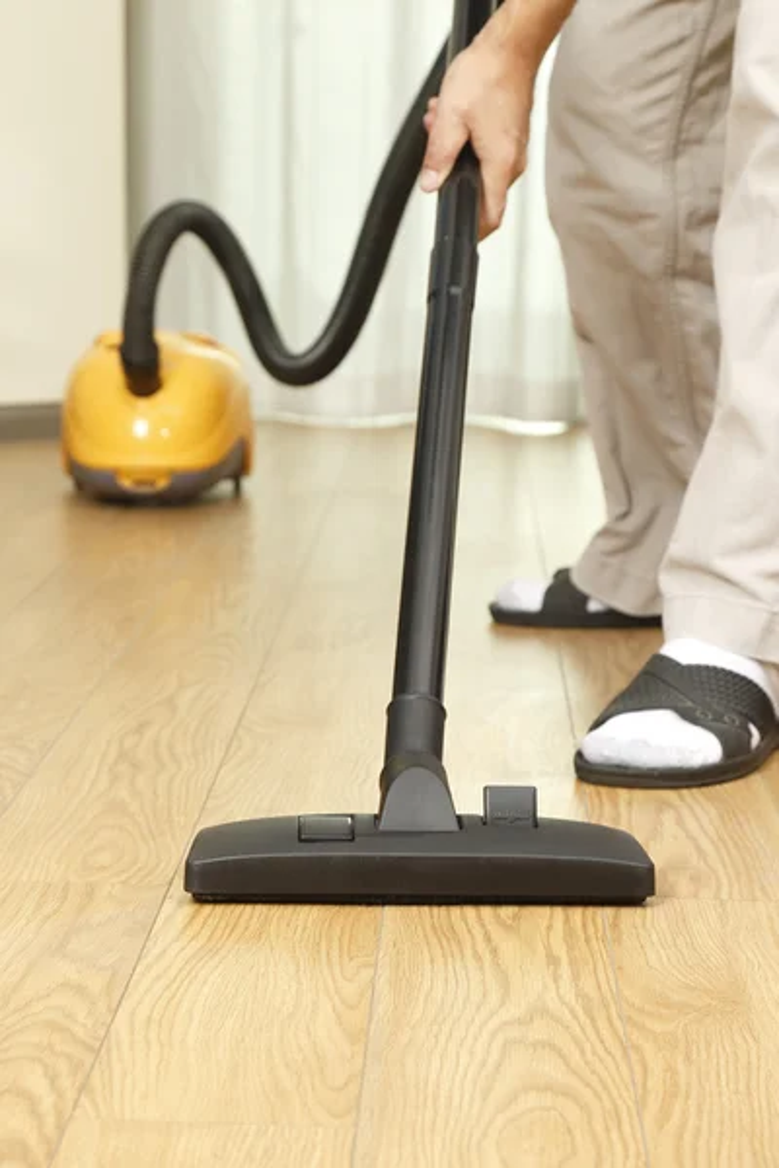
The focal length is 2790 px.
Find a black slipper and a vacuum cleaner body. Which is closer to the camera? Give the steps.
Black slipper: pixel (567, 612), depth ≈ 286.7 cm
Vacuum cleaner body: pixel (158, 423), depth ≈ 357.4 cm
Comparison: 286.7 < 357.4
Answer: black slipper
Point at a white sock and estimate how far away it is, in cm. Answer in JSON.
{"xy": [534, 598], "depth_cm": 288.2}
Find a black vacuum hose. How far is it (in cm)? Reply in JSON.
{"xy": [250, 287], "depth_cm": 353.3}
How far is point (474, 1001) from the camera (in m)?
1.96
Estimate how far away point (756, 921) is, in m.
2.09
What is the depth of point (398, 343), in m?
4.78
